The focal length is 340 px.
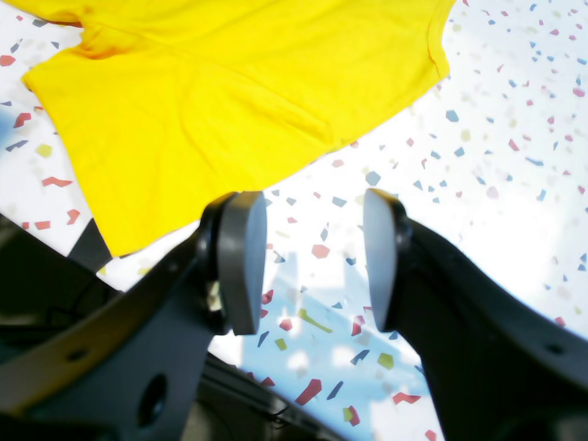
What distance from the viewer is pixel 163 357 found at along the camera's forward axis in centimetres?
7.0

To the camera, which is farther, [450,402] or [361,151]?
[361,151]

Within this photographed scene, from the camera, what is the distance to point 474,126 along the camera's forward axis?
334 mm

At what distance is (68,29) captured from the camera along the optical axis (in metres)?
0.32

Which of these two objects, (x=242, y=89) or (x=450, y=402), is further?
(x=242, y=89)

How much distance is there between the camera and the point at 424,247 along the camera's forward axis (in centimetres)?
8.3

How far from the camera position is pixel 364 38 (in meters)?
0.35

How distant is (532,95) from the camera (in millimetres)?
351

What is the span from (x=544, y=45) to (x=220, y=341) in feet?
1.54

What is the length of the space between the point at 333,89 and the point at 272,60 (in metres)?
0.07

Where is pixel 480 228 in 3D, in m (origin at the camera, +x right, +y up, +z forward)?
(0.174, -0.008, 0.303)

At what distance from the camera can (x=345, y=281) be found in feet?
0.91

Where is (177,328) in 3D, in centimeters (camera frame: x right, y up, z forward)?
(-2.5, -2.4, 7.5)

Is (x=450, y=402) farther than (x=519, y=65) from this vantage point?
No

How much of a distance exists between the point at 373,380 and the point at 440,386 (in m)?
0.20

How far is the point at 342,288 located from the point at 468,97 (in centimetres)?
24.4

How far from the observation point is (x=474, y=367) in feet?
0.21

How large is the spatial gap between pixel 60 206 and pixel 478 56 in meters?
0.43

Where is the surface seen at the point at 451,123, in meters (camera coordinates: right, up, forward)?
(0.159, 0.098, 0.332)

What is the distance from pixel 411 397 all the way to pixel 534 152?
269 millimetres

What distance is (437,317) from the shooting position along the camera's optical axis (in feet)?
0.25
